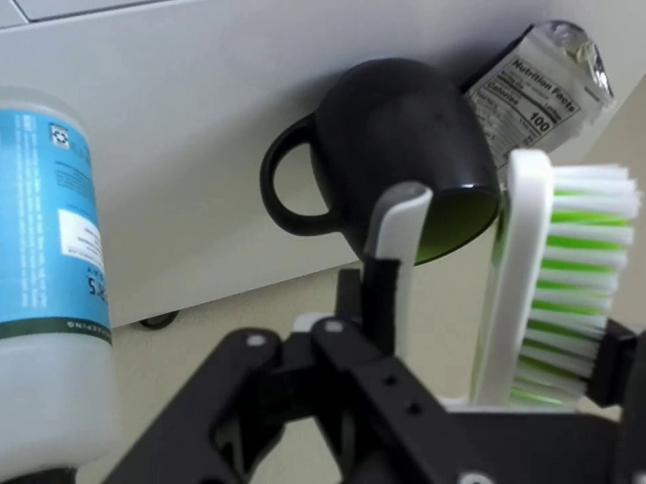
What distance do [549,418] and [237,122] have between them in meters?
0.263

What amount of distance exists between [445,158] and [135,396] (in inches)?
16.49

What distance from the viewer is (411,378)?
9.5 centimetres

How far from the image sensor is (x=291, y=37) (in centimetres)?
26.6

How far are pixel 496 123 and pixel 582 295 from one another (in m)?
0.228

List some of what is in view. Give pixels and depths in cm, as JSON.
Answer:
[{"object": "brush", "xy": [526, 269], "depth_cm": 12.2}]

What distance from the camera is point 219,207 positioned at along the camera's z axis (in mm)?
390

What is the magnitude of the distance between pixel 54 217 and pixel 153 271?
0.231 metres

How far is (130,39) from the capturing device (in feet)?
0.792

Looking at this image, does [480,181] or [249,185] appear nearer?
[480,181]

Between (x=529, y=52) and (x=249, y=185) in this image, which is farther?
(x=249, y=185)

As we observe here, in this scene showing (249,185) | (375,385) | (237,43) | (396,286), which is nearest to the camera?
(375,385)

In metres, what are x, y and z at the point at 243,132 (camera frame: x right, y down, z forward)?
(-0.050, -0.070, 0.321)

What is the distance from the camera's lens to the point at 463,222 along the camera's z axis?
0.294m

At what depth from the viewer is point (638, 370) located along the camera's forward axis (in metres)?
0.096

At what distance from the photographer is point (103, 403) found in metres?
0.202

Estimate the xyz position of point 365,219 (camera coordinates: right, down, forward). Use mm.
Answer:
(23, -12, 262)

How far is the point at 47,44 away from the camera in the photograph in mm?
232
